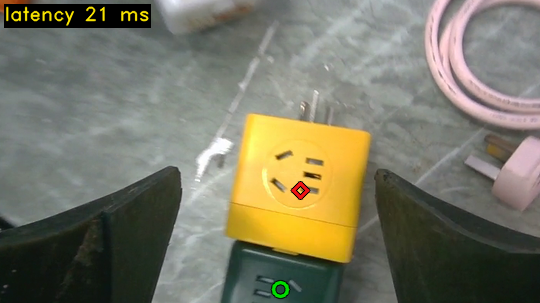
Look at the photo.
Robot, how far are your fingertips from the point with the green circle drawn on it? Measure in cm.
5.4 centimeters

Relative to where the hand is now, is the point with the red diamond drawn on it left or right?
right

